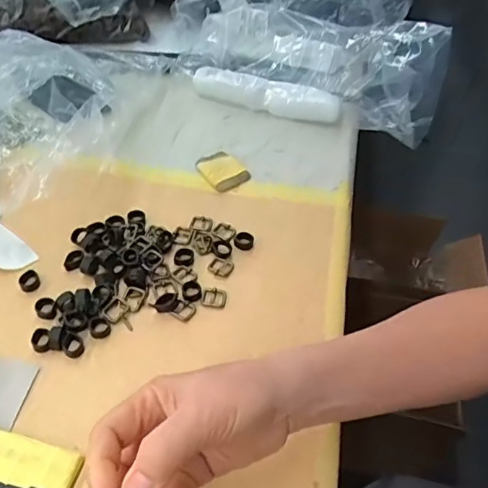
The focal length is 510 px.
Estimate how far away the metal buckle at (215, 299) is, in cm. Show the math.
Edge pixels: (201, 298), (227, 298)
Real size ~ 2.3 cm
Apparent size = 227 - 201 = 26 px
Distance = focal length * real size / apparent size = 510 * 2.3 / 26 = 45.1 cm
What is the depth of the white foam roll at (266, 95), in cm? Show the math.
Edge pixels: (192, 81), (340, 110)
Real size ~ 19.8 cm
Apparent size = sqrt((340 - 192)**2 + (110 - 81)**2) = 151 px
Distance = focal length * real size / apparent size = 510 * 19.8 / 151 = 66.9 cm
